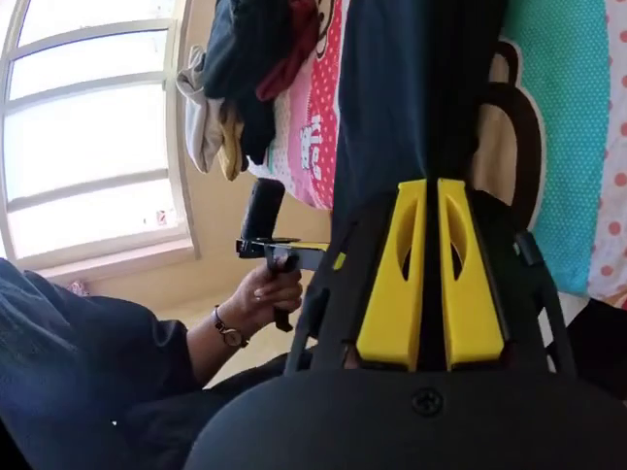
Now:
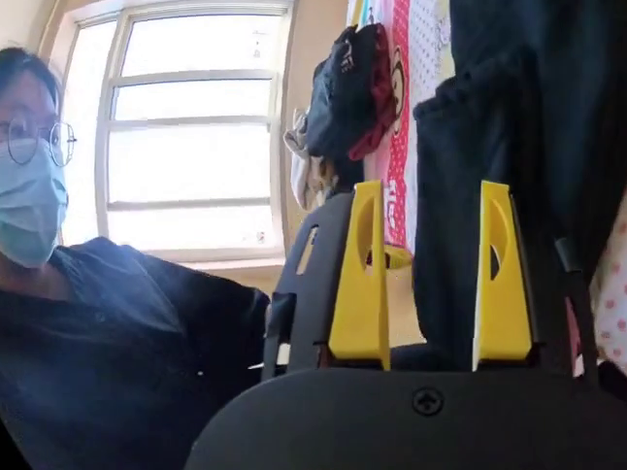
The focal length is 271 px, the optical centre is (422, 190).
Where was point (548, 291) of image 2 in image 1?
on the gripper
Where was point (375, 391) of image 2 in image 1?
on the gripper
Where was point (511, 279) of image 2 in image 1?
moved
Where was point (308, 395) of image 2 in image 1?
on the gripper
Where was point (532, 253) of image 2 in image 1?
on the gripper
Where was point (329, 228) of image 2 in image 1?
moved
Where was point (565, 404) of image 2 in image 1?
on the gripper
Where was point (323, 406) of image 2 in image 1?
on the gripper
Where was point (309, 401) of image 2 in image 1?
on the gripper
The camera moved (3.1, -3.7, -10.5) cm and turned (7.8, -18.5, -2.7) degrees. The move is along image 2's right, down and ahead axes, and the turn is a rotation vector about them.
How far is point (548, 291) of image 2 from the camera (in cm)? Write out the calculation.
Match in image 1: it moves with the camera, so can't triangulate
Estimated depth: about 7.1 cm
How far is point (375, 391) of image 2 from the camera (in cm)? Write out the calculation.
Match in image 1: it moves with the camera, so can't triangulate
Estimated depth: about 4.5 cm
